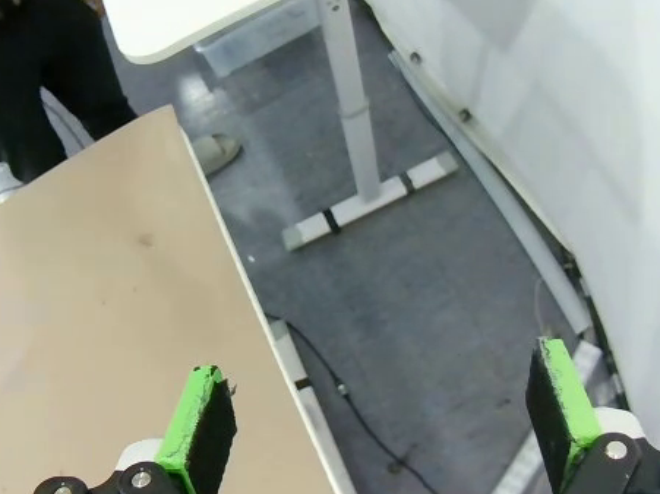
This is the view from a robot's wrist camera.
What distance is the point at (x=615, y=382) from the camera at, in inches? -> 50.5
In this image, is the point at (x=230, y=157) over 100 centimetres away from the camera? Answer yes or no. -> Yes
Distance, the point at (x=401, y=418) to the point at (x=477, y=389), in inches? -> 8.7
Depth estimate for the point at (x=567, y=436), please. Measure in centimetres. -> 8.9
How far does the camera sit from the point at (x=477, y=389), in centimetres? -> 138.7
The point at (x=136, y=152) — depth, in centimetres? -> 54.1
